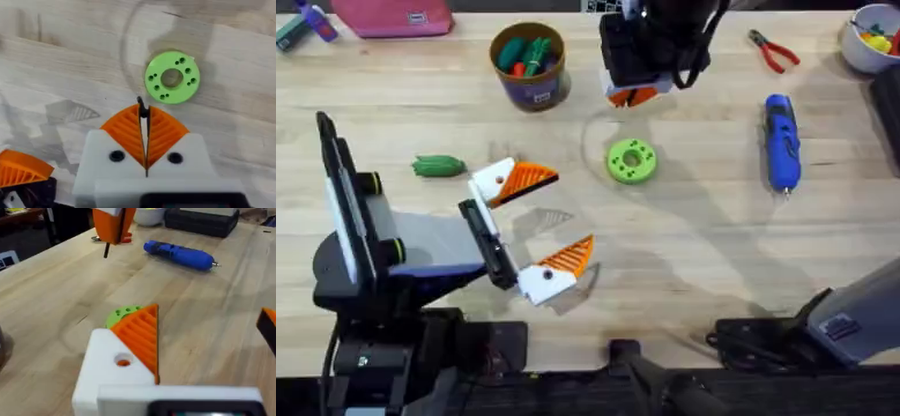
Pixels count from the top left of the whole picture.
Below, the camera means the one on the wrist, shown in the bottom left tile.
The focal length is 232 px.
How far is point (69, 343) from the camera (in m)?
0.395
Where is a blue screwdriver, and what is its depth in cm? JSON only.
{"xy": [180, 253], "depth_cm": 59.9}
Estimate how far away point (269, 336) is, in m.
0.178
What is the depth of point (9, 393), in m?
0.320
